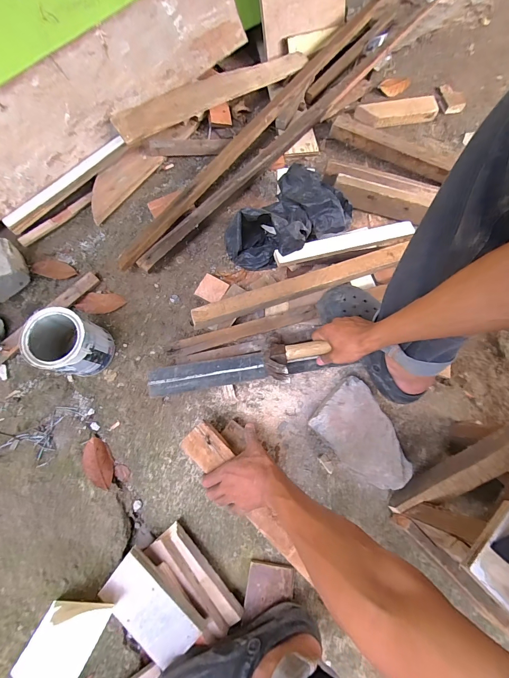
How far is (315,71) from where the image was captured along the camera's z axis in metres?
0.83

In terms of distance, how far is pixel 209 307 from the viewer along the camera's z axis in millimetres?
602

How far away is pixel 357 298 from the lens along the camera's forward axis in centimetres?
60.8

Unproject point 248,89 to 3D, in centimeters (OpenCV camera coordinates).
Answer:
(-1.6, -65.6, 80.1)

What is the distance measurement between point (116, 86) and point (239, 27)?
0.35 meters

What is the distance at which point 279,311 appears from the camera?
68.9 cm

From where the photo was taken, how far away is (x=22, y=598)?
0.54 metres

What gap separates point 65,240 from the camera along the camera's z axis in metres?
0.71

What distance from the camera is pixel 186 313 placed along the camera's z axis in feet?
2.25

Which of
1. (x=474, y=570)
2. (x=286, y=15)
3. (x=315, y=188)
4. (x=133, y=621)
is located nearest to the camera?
(x=474, y=570)

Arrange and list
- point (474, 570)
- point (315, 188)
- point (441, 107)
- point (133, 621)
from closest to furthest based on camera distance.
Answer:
1. point (474, 570)
2. point (133, 621)
3. point (315, 188)
4. point (441, 107)

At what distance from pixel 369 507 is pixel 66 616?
542mm

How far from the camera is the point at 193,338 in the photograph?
62.6cm

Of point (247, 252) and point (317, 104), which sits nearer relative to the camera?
point (247, 252)

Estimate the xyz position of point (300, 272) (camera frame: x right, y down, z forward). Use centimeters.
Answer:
(10.9, -15.9, 72.8)

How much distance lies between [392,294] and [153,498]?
57.7 cm

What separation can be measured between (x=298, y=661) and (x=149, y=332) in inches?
23.13

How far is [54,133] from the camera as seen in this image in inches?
26.59

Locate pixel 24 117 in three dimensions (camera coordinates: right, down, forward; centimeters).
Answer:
(-47.7, -46.0, 63.2)

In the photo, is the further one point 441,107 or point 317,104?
point 441,107

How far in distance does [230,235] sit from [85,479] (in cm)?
57.2

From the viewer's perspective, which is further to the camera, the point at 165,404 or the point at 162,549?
the point at 165,404

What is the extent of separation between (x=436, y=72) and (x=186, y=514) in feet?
4.69
